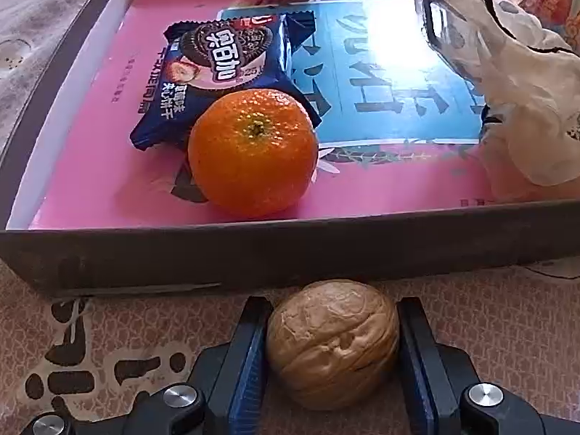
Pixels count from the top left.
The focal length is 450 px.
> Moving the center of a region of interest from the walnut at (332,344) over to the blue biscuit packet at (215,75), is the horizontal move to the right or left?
left
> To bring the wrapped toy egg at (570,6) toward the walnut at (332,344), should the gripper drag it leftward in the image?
yes
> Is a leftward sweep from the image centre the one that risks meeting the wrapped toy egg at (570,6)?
no
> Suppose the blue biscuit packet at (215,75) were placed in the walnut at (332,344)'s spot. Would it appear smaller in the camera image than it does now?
no
